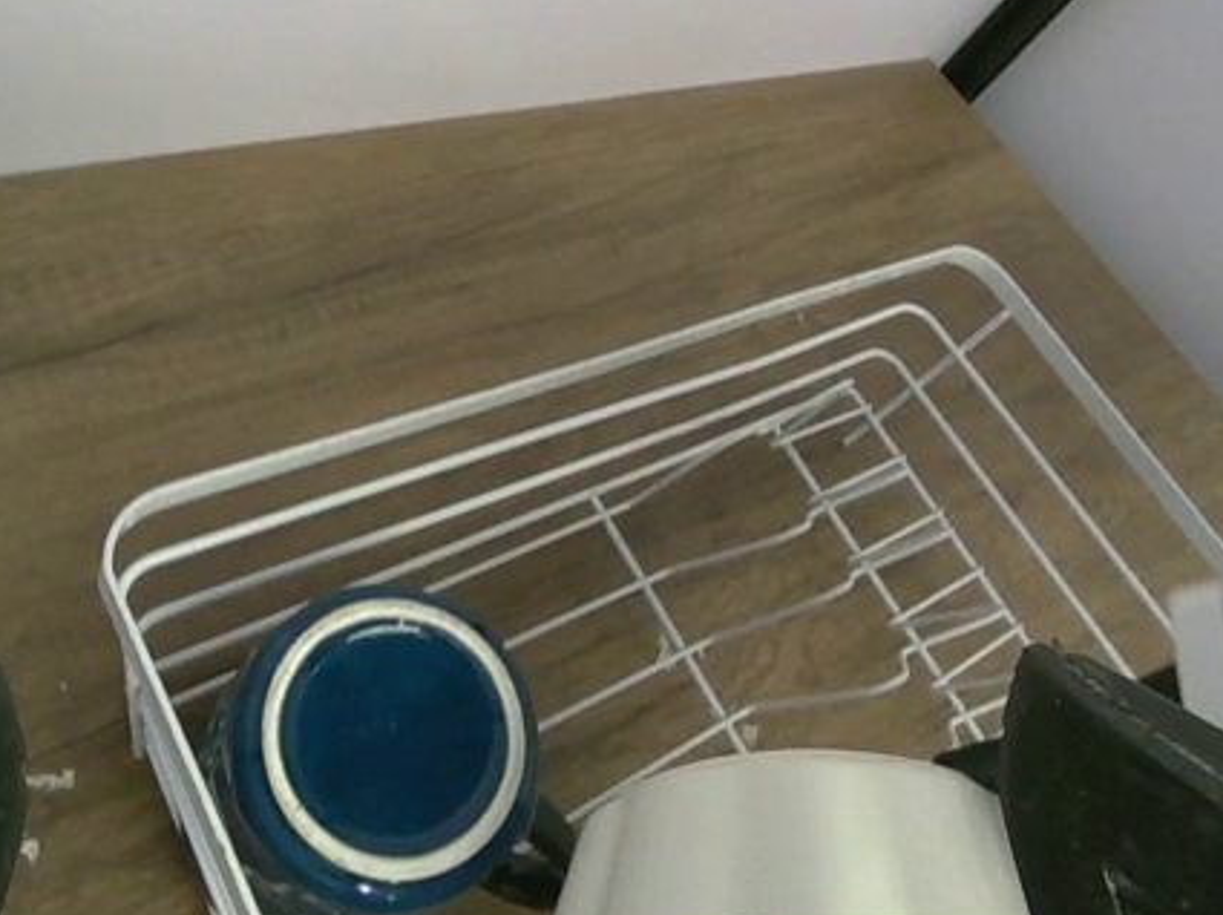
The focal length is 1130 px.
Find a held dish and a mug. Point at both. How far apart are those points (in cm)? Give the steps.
Held dish: at (810, 870), depth ≈ 23.1 cm
Mug: at (378, 749), depth ≈ 28.9 cm
Difference in the image plane ≈ 9.6 cm
Depth difference = 28.9 - 23.1 = 5.8 cm
Distance = sqrt(difference in the image plane^2 + depth difference^2) = sqrt(9.6^2 + 5.8^2) = 11.2 cm
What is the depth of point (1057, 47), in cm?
82.1
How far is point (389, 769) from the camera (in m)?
0.287
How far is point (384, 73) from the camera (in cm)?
53.7
